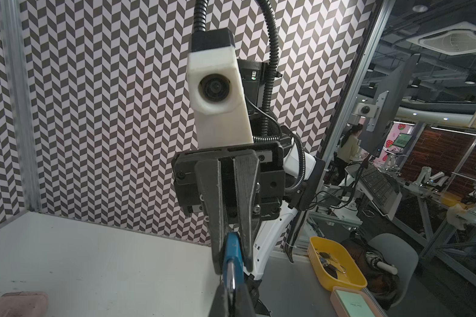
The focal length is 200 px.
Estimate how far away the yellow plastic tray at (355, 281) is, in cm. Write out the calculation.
Actual size ≈ 22.9 cm
Edge pixels: (314, 236), (347, 287)
Apparent size = √((347 − 314)² + (287 − 236)²) = 61 px
Depth = focal length × actual size ÷ apparent size = 200 × 22.9 ÷ 61 = 75.1 cm
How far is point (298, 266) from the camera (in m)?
0.80
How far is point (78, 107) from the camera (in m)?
0.66
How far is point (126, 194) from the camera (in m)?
0.78
